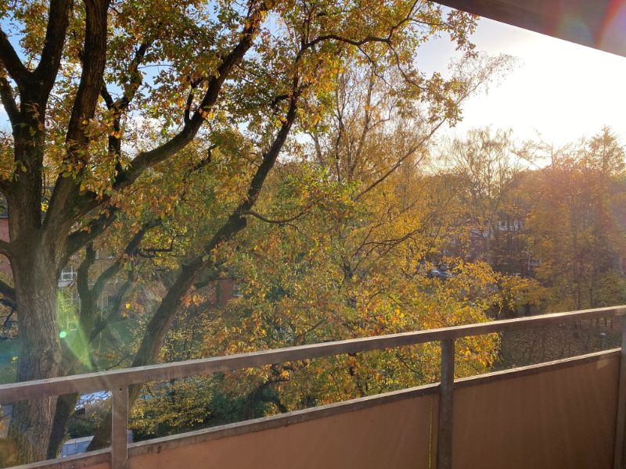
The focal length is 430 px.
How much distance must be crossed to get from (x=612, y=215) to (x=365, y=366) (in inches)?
592

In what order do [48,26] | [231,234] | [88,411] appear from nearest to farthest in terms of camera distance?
[48,26]
[231,234]
[88,411]

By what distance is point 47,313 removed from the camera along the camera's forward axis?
18.2ft

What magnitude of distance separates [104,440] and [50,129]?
4.52 metres

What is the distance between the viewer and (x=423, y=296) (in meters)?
12.8

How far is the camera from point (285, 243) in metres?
9.10

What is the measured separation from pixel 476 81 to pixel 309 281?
28.8 ft

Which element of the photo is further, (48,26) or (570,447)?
(48,26)

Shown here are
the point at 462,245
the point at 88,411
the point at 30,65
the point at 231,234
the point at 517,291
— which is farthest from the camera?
the point at 462,245

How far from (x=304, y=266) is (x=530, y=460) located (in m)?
8.35

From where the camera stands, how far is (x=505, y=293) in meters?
17.7

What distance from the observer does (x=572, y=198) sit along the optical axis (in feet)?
64.2

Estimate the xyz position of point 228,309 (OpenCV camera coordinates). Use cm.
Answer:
(-254, 224, 1284)

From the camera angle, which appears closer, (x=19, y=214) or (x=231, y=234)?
(x=19, y=214)

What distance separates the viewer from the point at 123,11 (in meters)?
6.09

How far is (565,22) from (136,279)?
987 centimetres

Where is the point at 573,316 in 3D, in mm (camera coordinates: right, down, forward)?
(1349, 427, 2219)

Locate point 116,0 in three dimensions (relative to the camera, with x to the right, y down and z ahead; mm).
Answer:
(-2898, -3465, 6344)

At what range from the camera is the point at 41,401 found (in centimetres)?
554

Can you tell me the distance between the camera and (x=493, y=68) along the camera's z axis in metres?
13.6

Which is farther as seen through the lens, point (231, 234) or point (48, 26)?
point (231, 234)

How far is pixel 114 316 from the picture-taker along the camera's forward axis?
9867mm

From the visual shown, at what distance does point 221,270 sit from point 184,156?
367 centimetres
